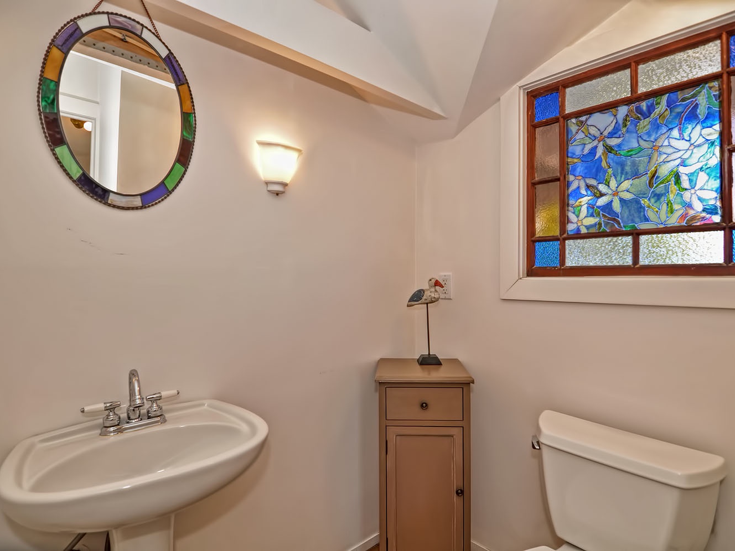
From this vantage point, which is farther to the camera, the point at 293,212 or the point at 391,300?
the point at 391,300

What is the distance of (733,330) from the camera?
3.75ft

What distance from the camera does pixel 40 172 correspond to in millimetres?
1106

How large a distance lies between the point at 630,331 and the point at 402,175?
1275 millimetres

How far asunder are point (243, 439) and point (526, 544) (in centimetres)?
133

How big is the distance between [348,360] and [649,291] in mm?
1242

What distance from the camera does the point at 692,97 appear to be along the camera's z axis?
1.27m

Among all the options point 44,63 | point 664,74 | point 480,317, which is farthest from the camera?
point 480,317

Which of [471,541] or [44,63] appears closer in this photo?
[44,63]

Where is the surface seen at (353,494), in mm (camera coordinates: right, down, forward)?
(-63, 1053, 1830)

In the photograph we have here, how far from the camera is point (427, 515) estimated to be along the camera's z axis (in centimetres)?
162

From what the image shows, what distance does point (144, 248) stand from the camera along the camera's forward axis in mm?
1276

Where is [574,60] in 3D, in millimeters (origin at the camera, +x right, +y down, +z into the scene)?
(828, -859, 1489)

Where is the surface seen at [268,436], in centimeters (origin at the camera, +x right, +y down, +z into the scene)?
(-40, 66, 158)

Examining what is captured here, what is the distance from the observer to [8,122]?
41.8 inches

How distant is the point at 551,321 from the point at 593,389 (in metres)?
0.30

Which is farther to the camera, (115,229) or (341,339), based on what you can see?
(341,339)

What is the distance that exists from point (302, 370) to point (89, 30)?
1363 mm

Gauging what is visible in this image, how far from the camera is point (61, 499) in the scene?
31.7 inches

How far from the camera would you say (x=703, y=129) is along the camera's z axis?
4.08 feet

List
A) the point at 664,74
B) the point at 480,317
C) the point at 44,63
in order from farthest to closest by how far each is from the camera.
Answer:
the point at 480,317
the point at 664,74
the point at 44,63

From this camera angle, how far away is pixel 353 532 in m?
1.82

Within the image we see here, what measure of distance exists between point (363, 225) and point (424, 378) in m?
0.78
